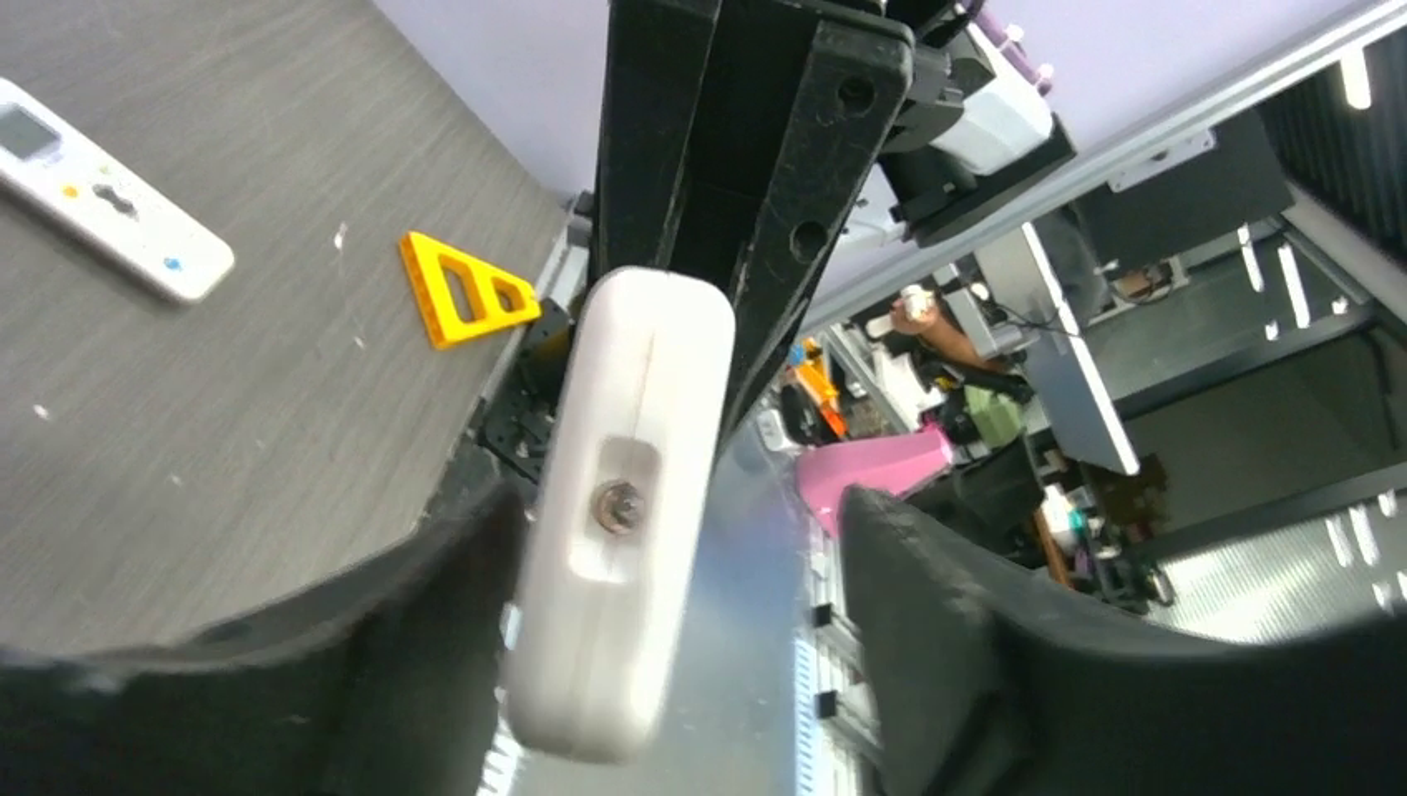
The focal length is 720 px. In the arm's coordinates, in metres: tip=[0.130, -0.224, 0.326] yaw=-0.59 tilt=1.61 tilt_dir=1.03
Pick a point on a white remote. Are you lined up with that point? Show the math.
White remote: at (65, 174)
Going straight down, the gripper lands at: (101, 781)
Offset right in the picture ≈ -0.157 m
Offset up in the picture ≈ 0.247 m
Picture right, in the arm's axes = (cos(yaw), sin(yaw)) = (cos(-0.59), sin(-0.59)) = (0.831, -0.556)
Picture up, in the arm's axes = (-sin(yaw), cos(yaw)) = (0.556, 0.831)
Move = offset right × picture right + offset up × picture up = -0.157 × (0.831, -0.556) + 0.247 × (0.556, 0.831) = (0.007, 0.293) m
Target = tip + move = (0.130, -0.224) + (0.007, 0.293) = (0.137, 0.069) m
Distance to move = √(0.007² + 0.293²) = 0.293 m
Lined up (within 0.02 m)? 0.293 ≥ 0.02, so no
